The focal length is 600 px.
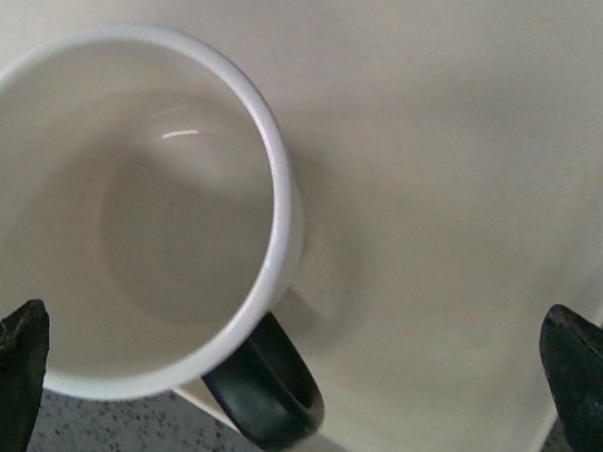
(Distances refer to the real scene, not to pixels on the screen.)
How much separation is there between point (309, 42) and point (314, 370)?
126 mm

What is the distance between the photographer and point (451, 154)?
0.734 feet

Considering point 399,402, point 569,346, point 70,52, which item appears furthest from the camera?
point 399,402

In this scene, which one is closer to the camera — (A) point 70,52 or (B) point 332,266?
(A) point 70,52

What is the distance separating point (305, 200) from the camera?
8.89 inches

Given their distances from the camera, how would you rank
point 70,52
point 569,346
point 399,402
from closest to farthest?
point 569,346 → point 70,52 → point 399,402

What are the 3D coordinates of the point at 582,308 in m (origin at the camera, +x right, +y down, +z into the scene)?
(0.094, 0.027, 0.211)

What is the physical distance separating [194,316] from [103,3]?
0.139 meters

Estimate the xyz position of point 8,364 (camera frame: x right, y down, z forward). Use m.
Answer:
(-0.041, 0.019, 0.080)

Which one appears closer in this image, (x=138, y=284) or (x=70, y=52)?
(x=70, y=52)

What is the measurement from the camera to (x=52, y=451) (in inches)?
8.83

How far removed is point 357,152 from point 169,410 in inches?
4.71

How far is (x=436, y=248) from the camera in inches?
8.66

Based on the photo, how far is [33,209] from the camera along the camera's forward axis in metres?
0.176

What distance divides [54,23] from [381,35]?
0.139m

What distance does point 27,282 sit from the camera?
0.549ft

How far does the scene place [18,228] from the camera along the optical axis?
17.0 centimetres

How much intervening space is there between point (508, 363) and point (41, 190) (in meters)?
0.166

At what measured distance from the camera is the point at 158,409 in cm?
22.3

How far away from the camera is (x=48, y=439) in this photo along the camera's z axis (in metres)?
0.225

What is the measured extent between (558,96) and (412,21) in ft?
0.198

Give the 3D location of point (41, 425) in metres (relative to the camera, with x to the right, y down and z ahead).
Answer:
(-0.101, 0.077, 0.226)

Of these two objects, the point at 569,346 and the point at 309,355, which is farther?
the point at 309,355
